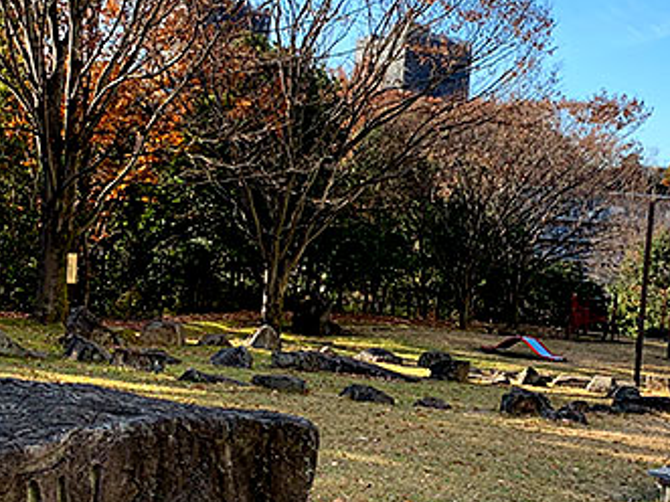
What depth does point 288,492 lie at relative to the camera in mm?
3002

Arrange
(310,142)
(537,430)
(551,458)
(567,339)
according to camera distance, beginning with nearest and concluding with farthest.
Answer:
(551,458) < (537,430) < (310,142) < (567,339)

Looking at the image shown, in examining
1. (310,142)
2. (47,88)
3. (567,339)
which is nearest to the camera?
(47,88)

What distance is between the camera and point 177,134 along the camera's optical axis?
19966 mm

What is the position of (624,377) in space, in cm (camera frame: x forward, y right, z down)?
(1629, 557, 243)

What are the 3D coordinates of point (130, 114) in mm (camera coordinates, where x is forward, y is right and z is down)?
(19149, -4274, -2885)

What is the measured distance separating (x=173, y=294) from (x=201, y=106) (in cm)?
486

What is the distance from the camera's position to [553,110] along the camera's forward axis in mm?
23027

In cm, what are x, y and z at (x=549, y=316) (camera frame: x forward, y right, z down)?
(3142, 788, 241)

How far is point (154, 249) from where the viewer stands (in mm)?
21016

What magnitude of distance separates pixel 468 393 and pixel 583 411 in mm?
1837

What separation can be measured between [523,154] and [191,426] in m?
22.2

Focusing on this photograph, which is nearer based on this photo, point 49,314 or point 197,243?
point 49,314

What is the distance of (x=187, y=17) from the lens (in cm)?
1593

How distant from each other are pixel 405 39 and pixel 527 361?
22.9ft

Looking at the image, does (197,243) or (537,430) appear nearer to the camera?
(537,430)

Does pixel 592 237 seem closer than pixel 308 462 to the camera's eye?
No

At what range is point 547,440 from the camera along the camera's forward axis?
28.0ft

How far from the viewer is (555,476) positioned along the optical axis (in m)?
6.91

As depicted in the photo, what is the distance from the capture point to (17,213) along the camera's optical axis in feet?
59.6

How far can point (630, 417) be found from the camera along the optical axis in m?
10.7

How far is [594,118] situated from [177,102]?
11923mm

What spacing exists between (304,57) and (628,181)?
1442 cm
